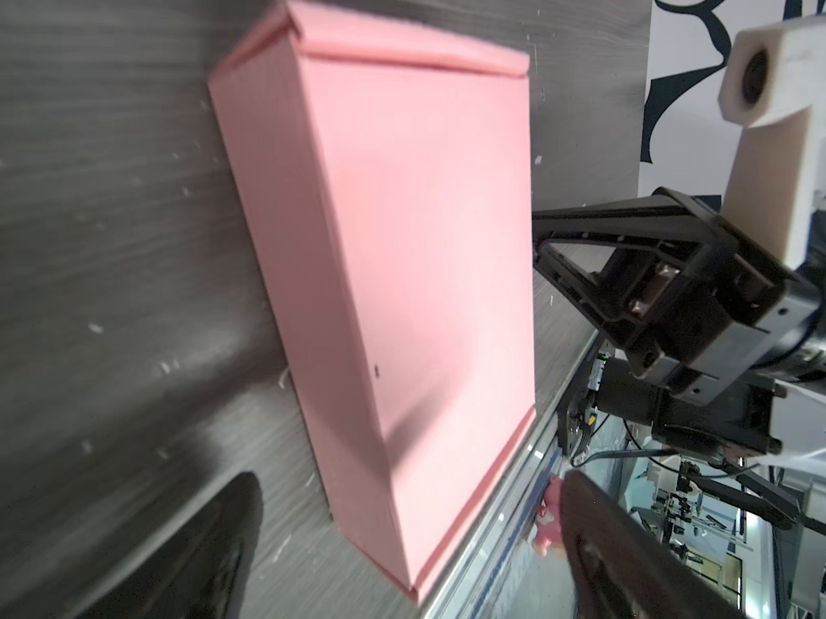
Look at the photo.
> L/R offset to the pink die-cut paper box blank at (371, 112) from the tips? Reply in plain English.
My estimate is 0.7 centimetres left.
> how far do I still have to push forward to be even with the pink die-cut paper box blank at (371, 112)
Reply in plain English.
Looks like 2.3 centimetres.
